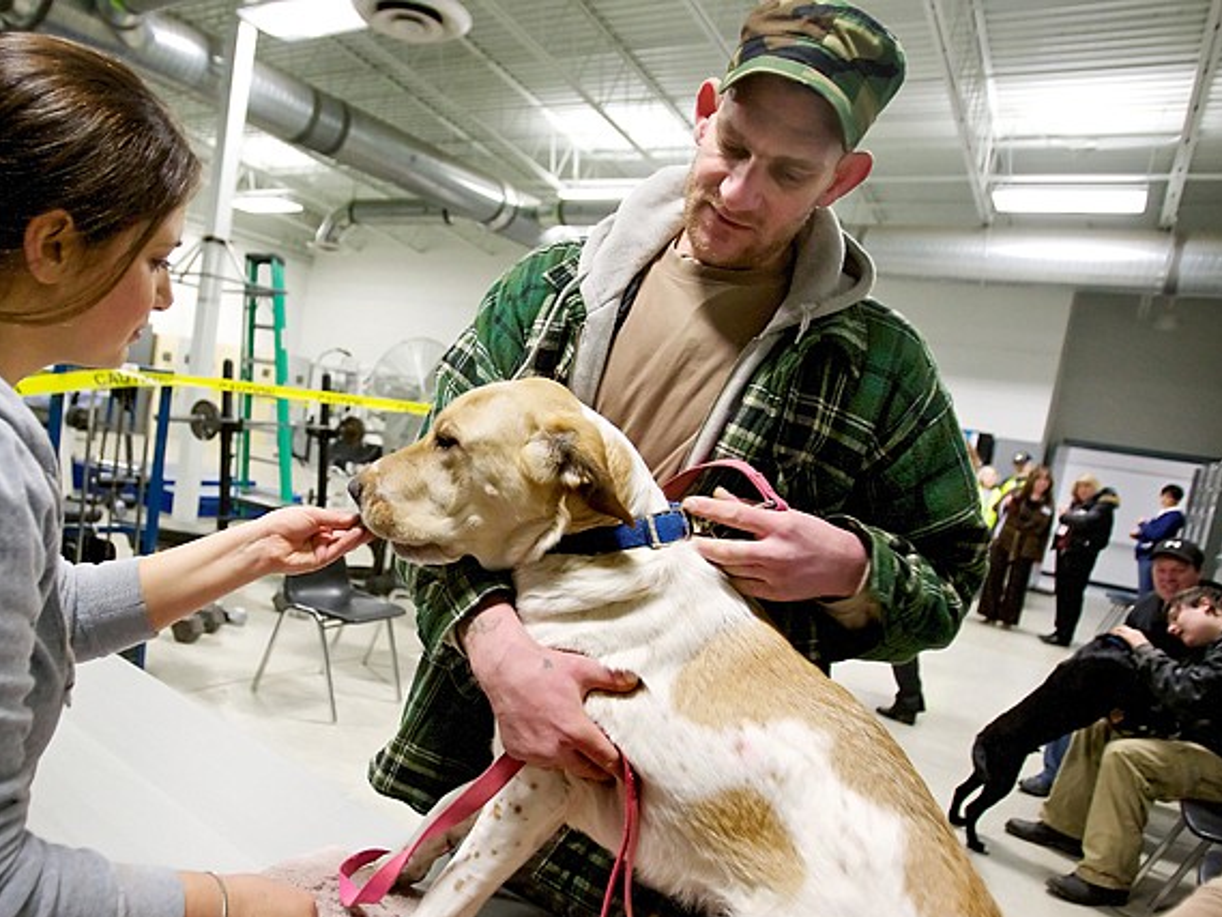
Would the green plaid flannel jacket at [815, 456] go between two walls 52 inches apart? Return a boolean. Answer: True
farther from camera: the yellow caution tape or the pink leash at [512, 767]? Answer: yellow caution tape
